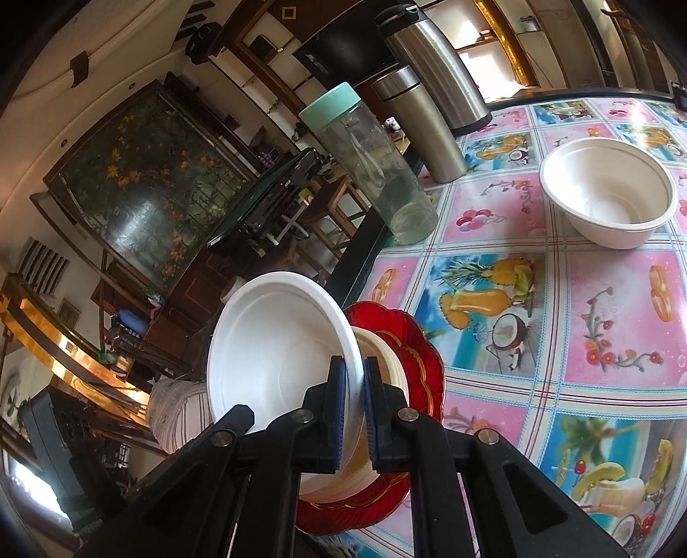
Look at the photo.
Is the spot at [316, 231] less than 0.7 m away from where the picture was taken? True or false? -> false
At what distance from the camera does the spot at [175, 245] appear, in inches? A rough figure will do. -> 93
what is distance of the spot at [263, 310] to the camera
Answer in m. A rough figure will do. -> 0.17
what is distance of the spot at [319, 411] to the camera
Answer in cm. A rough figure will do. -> 8
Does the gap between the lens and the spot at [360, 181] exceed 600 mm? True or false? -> false
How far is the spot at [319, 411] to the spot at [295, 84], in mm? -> 3107
